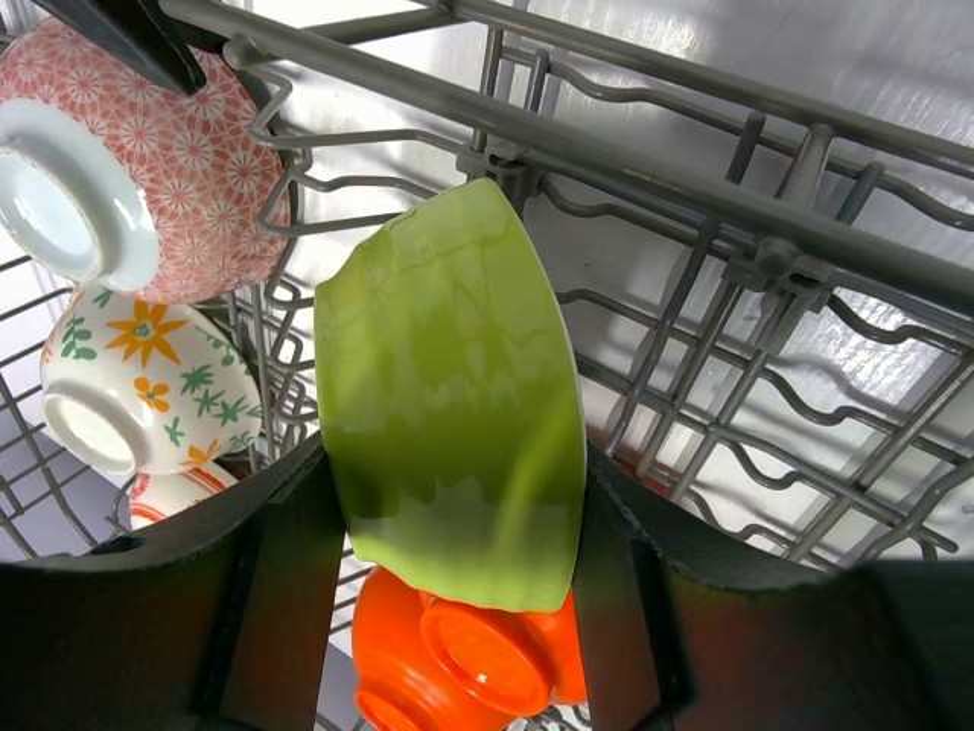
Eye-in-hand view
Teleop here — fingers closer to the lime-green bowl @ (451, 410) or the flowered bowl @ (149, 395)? The lime-green bowl
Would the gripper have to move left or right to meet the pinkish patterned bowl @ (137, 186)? Left
